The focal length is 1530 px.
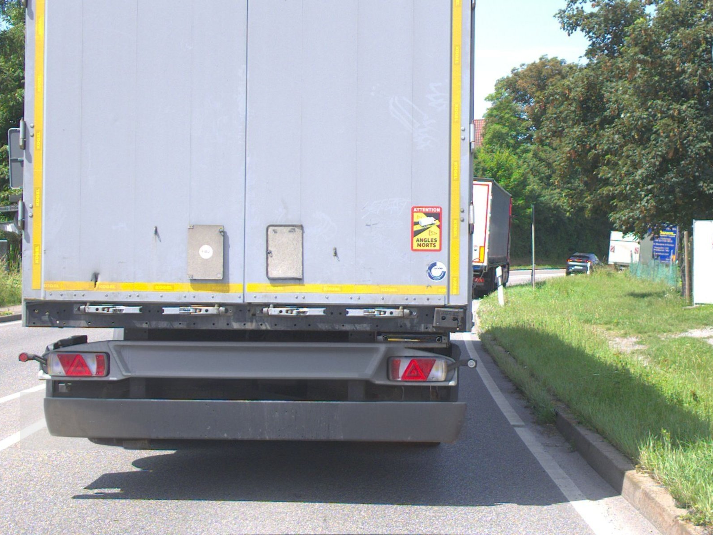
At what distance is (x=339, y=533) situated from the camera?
8040 mm

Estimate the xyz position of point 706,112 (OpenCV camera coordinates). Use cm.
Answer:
(802, -353, 3508)

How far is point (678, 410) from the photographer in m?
11.3

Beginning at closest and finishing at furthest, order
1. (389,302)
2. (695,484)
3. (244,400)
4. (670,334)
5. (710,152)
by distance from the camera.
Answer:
(695,484)
(389,302)
(244,400)
(670,334)
(710,152)

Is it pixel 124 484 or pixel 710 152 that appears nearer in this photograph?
pixel 124 484

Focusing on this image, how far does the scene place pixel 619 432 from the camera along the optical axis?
420 inches

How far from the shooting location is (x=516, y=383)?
17.2m

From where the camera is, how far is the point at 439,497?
9.02m

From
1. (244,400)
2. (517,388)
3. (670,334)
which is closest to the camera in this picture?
(244,400)

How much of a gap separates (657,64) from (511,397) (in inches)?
858

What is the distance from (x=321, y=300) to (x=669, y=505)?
7.14ft

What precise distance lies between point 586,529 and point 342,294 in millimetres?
1838

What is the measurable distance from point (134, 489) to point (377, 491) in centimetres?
145

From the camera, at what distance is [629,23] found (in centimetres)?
4395

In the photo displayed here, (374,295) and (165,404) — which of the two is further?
(165,404)

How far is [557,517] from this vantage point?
8608mm

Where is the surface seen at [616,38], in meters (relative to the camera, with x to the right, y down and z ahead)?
(7.39, -6.48, 43.51)

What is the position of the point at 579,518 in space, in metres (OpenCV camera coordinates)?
(1.25, 1.40, 8.59)

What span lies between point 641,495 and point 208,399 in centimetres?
274

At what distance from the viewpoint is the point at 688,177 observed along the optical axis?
35.1 metres

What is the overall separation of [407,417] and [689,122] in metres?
27.2

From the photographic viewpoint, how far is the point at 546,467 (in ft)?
34.8

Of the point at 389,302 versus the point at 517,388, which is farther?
the point at 517,388
